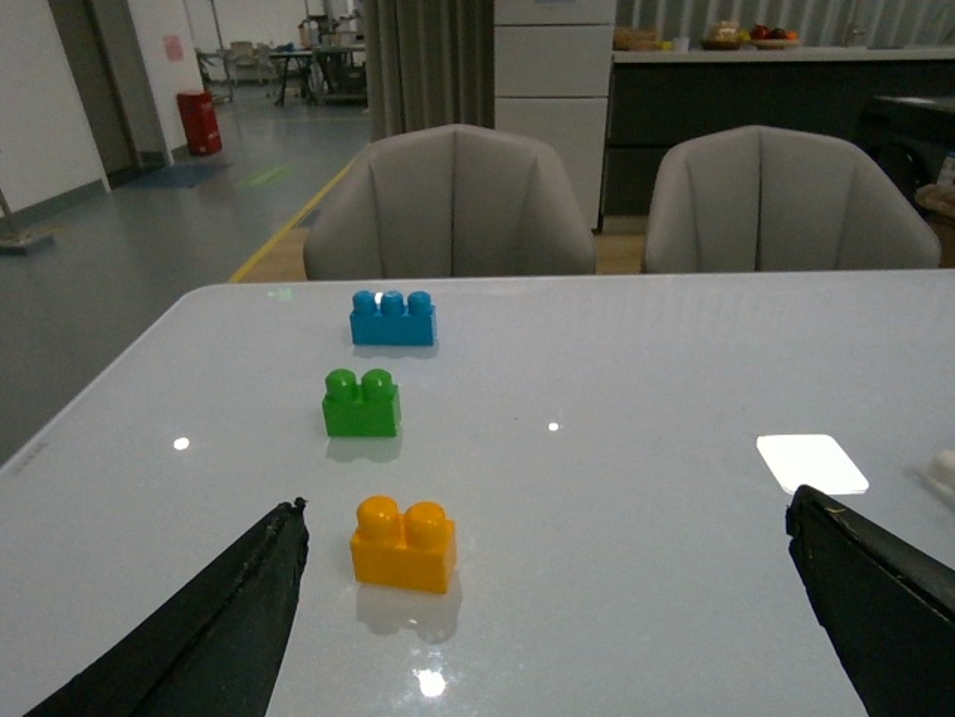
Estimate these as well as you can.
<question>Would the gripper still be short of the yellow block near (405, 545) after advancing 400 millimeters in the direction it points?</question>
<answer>nope</answer>
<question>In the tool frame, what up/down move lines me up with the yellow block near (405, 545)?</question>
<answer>220 millimeters down</answer>
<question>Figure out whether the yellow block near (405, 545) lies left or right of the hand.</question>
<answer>left</answer>
